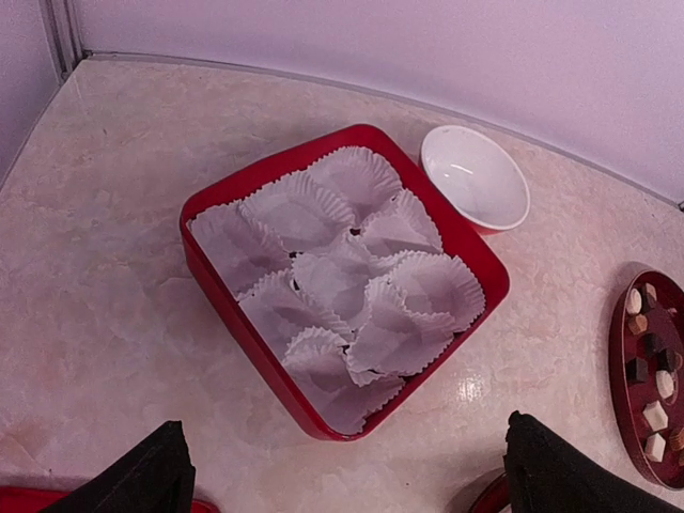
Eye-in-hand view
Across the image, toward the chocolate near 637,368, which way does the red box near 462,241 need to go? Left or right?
right
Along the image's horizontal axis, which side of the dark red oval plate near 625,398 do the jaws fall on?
left
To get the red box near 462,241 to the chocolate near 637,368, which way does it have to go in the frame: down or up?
down
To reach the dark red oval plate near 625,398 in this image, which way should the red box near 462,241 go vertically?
down
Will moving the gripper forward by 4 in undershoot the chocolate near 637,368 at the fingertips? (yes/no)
Yes.
